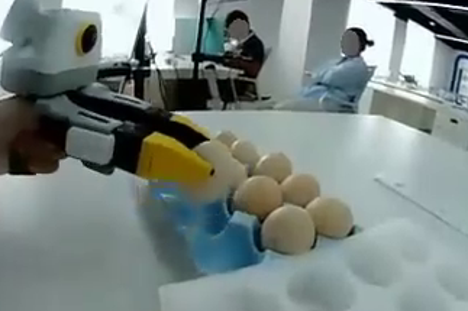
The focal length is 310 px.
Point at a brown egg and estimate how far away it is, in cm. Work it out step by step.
Location: (333, 217)
Endpoints: (322, 197), (342, 237)
Size in pixels = sqrt((342 - 322)^2 + (237 - 197)^2) = 45 px
True size: about 3.7 cm
Distance from the camera = focal length * true size / size in pixels = 310 * 3.7 / 45 = 25.5 cm
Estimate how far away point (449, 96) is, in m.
5.349
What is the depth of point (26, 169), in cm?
20.3
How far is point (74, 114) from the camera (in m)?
0.177
